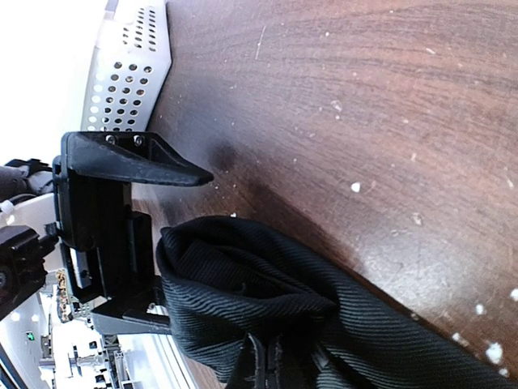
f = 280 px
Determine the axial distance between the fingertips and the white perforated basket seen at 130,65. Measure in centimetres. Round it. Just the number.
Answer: 19
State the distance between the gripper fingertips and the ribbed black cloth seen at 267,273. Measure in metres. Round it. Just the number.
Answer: 0.03
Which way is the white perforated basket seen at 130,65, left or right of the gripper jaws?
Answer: left
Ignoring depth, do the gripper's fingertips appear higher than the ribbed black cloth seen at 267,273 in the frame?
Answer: no
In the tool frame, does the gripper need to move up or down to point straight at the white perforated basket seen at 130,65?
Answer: up
